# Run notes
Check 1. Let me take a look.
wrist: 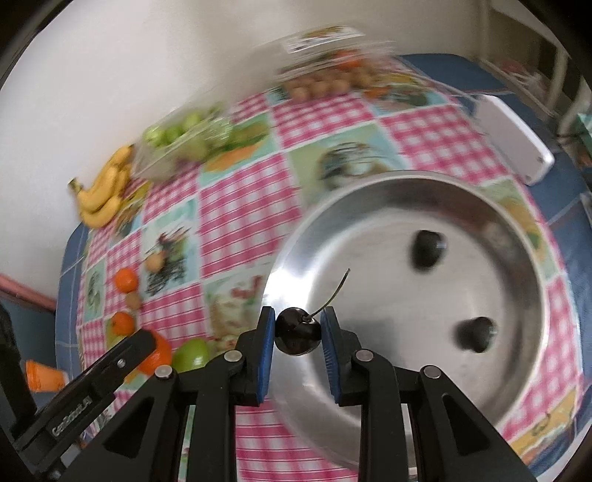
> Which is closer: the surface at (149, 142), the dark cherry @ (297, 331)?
The closer one is the dark cherry @ (297, 331).
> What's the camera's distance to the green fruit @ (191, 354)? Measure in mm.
Somewhere near 175 millimetres.
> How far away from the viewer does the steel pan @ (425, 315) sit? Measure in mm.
Approximately 153 millimetres.
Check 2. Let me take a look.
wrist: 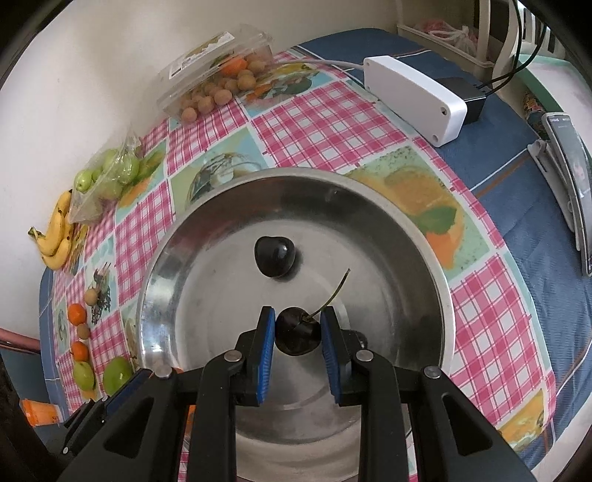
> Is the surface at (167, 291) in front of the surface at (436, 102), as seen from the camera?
no
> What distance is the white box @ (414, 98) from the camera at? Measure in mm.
The camera is 145 millimetres from the white box @ (414, 98).
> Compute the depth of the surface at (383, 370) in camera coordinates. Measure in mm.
68 millimetres or so.
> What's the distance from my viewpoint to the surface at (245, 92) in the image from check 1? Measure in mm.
Estimated at 334 millimetres.
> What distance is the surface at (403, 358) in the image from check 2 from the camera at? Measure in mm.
It's 121 millimetres away.
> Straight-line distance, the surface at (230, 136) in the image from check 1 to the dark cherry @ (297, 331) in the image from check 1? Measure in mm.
Somewhere around 286 millimetres.
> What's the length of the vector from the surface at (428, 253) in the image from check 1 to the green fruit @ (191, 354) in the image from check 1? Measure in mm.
Somewhere around 216 millimetres.
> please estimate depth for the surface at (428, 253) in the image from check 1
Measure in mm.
Close to 150 millimetres.
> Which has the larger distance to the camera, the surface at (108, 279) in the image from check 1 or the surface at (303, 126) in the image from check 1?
The surface at (108, 279) in the image from check 1, by depth.
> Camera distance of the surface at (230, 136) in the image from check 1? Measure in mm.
286 millimetres from the camera.
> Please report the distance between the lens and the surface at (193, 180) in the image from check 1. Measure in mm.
290 millimetres.
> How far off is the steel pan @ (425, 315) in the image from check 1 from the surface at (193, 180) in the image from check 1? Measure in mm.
Estimated: 324 millimetres.
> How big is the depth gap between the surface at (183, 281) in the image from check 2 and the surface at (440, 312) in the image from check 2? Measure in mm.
The gap is 84 millimetres.
